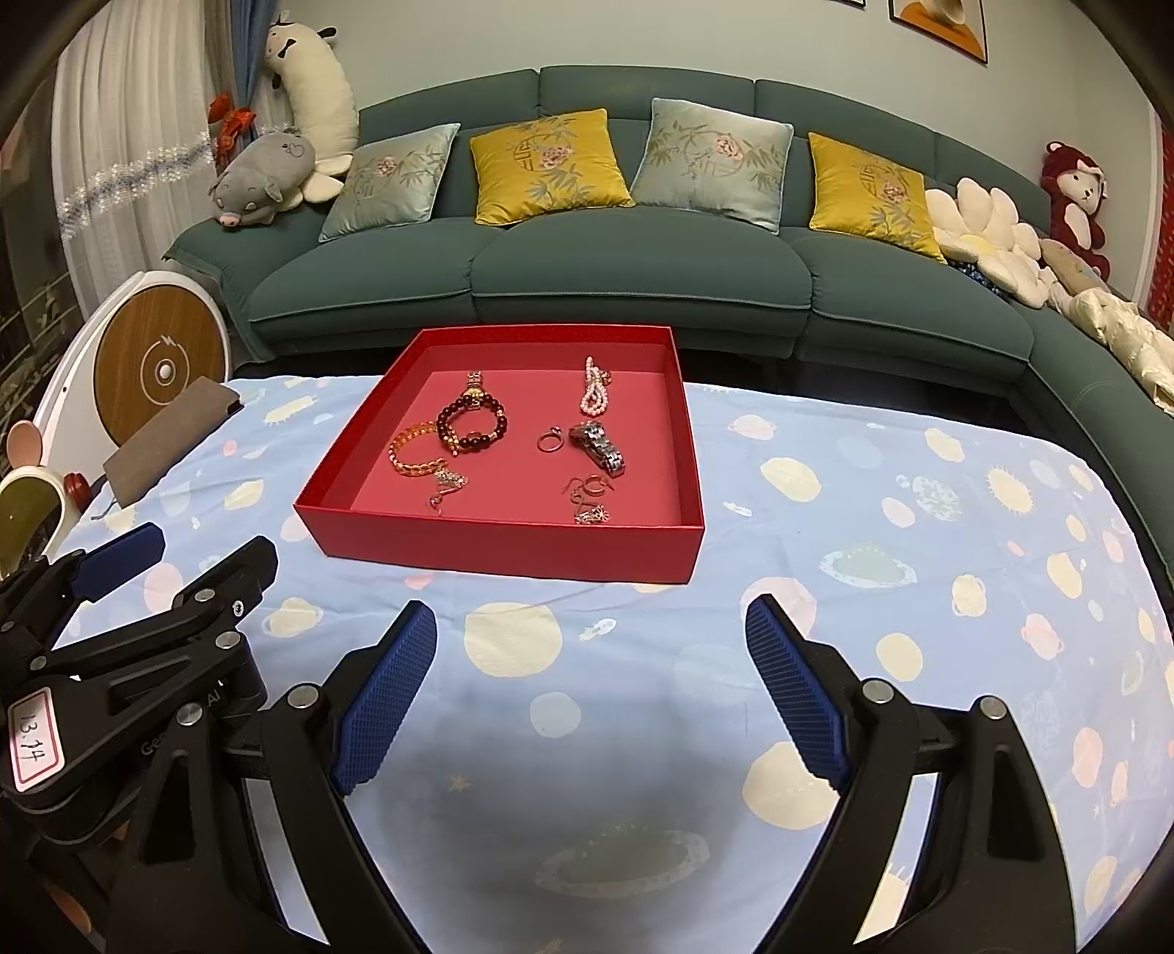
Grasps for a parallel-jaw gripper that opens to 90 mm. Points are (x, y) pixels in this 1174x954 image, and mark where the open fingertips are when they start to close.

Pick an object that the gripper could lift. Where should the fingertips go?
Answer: [[577, 385], [613, 389]]

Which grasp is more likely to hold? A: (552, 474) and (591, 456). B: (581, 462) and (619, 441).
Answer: B

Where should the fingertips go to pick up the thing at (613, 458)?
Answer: [[578, 462], [619, 440]]

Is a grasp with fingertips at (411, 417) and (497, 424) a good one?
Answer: No

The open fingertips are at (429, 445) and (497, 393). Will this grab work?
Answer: Yes

